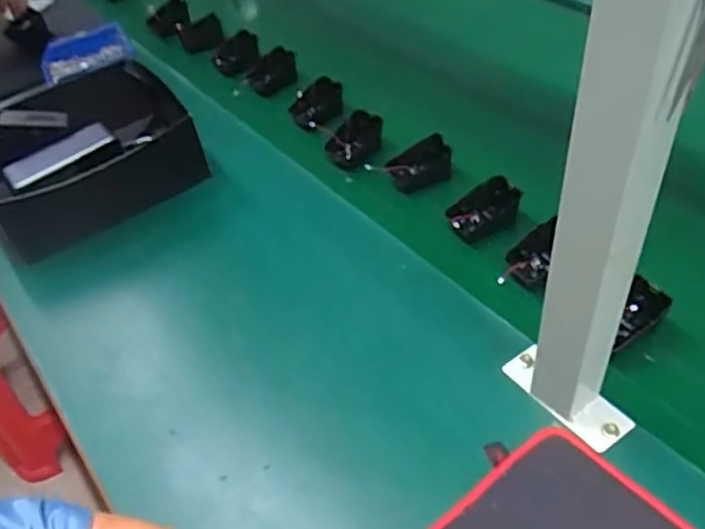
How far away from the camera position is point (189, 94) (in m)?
0.778

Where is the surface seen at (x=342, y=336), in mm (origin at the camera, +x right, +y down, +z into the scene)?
(-9, 66, 619)

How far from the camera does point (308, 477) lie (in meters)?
0.507

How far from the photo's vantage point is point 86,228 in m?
0.717

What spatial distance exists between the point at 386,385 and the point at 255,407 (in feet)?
0.364

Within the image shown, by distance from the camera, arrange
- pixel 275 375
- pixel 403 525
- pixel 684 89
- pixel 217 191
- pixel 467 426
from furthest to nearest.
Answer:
pixel 217 191 > pixel 275 375 > pixel 467 426 > pixel 403 525 > pixel 684 89

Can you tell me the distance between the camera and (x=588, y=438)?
0.509 m

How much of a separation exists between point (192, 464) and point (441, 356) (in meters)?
0.223

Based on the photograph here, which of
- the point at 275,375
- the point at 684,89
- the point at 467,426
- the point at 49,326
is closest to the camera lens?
the point at 684,89

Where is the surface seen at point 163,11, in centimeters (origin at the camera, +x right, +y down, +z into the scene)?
(-26.9, -35.9, 96.0)

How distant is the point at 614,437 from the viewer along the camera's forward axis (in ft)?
1.643

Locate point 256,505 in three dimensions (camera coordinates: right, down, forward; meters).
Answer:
(-0.071, 0.177, 0.493)

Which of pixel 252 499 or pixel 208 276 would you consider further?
pixel 208 276

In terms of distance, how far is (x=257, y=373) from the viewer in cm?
58.7

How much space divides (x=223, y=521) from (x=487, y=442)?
0.205 m

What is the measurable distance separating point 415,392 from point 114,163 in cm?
37.0

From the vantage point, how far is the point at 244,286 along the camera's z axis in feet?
2.201

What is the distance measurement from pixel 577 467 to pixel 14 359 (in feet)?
3.963

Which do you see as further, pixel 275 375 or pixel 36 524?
pixel 275 375

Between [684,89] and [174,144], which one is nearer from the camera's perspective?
[684,89]

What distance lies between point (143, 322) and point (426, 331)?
268 millimetres

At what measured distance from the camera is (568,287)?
17.14 inches

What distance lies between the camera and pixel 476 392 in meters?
0.546
